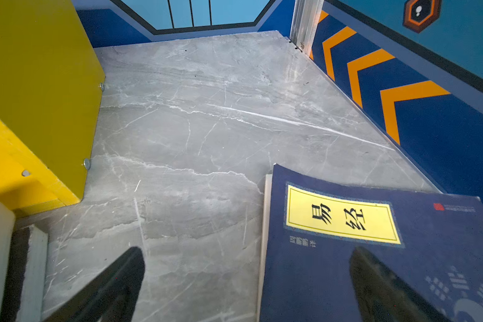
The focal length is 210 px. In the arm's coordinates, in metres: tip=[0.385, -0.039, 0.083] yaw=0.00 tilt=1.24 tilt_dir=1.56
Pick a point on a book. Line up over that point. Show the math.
Book: pixel (375, 259)
Where the gripper would land: (240, 293)
Gap right in the picture ≈ 0.050 m
Gap up in the picture ≈ -0.005 m (measured in the arm's xy plane; from this camera angle, the point appears above the landing spot)
Picture right, in the arm's axes = (cos(yaw), sin(yaw)) = (cos(0.00), sin(0.00)) = (1.000, 0.000)
Picture up, in the arm's axes = (-sin(yaw), cos(yaw)) = (0.000, 1.000)
Move = gap right · picture right + gap up · picture up = 0.050 · (1.000, 0.000) + (-0.005) · (0.000, 1.000) = (0.050, -0.005) m
New position = tip + move = (0.385, -0.039) + (0.050, -0.005) = (0.435, -0.044) m
Length of the move = √(0.050² + (-0.005)²) = 0.050 m
Already lined up (within 0.02 m)? 0.050 ≥ 0.02, so no
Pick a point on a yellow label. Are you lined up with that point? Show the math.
Yellow label: pixel (318, 213)
Where the gripper would land: (240, 293)
Gap right in the picture ≈ 0.064 m
Gap up in the picture ≈ 0.048 m
Picture right, in the arm's axes = (cos(yaw), sin(yaw)) = (cos(0.00), sin(0.00)) = (1.000, 0.000)
Picture up, in the arm's axes = (-sin(yaw), cos(yaw)) = (0.000, 1.000)
Move = gap right · picture right + gap up · picture up = 0.064 · (1.000, 0.000) + 0.048 · (0.000, 1.000) = (0.064, 0.048) m
New position = tip + move = (0.385, -0.039) + (0.064, 0.048) = (0.449, 0.009) m
Length of the move = √(0.064² + 0.048²) = 0.080 m
Lined up (within 0.02 m)? 0.080 ≥ 0.02, so no
